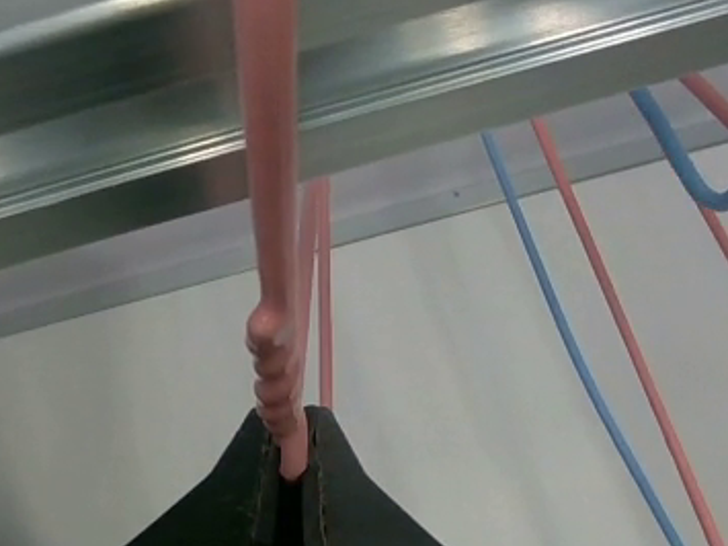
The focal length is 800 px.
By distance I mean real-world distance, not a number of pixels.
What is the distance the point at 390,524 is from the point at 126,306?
21.97 inches

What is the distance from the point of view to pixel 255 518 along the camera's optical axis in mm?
91

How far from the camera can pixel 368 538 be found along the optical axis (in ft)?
0.283

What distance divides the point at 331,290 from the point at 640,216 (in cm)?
24.5

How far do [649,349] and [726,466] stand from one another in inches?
3.64

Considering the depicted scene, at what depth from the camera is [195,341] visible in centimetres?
59.8

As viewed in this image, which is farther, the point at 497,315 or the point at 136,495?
the point at 497,315

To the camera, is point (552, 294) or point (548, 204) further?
point (548, 204)

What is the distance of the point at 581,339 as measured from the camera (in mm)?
590

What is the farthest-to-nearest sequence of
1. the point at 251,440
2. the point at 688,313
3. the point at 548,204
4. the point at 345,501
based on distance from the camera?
the point at 548,204 > the point at 688,313 > the point at 251,440 > the point at 345,501

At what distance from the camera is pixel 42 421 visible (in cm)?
56.8

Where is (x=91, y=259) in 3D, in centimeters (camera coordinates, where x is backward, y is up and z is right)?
(-60.9, 1.1, -21.2)

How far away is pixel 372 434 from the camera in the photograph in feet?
1.828

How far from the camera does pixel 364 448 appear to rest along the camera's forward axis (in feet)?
1.812

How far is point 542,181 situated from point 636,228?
8.1cm

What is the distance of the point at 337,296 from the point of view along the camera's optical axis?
0.613 meters

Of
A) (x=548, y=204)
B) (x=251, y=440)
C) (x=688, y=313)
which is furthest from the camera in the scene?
(x=548, y=204)

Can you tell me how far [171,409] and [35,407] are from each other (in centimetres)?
10.4

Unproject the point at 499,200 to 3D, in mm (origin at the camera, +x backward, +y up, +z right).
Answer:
(-657, 57, 106)

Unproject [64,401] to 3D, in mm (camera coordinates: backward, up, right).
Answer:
(-576, -95, -224)

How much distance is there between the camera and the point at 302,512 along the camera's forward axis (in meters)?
0.096

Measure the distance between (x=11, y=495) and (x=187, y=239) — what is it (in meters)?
0.232

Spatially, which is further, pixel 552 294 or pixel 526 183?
pixel 526 183
